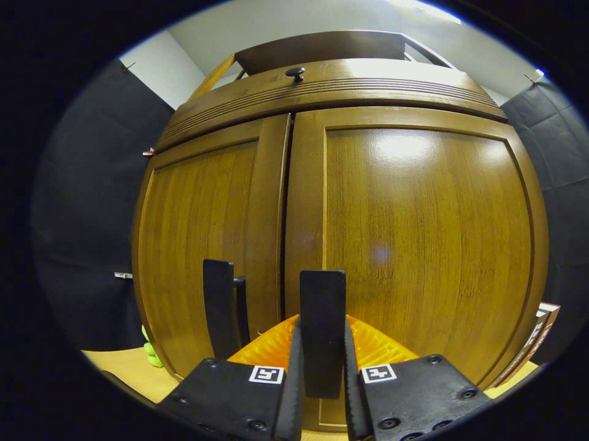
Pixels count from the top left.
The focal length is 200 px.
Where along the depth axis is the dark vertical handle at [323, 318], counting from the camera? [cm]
10.6 cm.
